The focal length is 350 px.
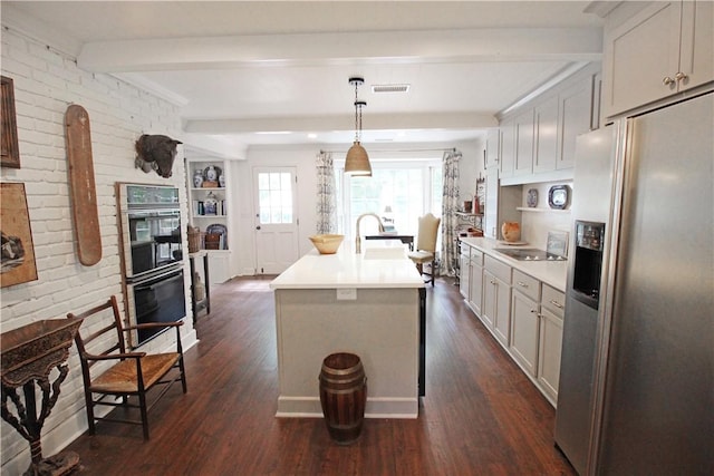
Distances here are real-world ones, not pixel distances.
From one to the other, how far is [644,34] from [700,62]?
0.40 m

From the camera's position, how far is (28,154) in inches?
75.2

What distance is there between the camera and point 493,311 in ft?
11.5

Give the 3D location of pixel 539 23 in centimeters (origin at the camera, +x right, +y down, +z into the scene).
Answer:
(104, -123, 202)

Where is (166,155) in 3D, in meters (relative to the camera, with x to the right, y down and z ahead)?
(-1.59, -0.69, 2.95)

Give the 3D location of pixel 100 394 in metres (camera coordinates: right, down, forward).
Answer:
(-1.63, 0.99, 2.24)

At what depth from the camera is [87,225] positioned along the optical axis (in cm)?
225

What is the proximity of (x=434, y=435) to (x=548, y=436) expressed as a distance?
0.68m

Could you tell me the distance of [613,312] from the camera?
4.89 feet

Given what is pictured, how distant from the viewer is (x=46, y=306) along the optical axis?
6.61 ft

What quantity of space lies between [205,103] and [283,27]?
1883 mm

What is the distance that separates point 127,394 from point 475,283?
135 inches

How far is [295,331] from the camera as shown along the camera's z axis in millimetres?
2371

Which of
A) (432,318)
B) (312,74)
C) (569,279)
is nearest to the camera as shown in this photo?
(569,279)

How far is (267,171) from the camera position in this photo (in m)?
6.37

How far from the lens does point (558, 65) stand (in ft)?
8.55

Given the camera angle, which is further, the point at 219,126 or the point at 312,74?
the point at 219,126

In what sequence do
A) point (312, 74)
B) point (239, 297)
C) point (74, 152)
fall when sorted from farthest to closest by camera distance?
point (239, 297) → point (312, 74) → point (74, 152)

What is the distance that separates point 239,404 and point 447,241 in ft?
14.8

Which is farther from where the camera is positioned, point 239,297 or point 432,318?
point 239,297

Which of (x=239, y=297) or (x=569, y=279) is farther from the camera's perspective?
(x=239, y=297)

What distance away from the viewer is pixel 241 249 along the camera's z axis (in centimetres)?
657

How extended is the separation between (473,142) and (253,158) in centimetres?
386
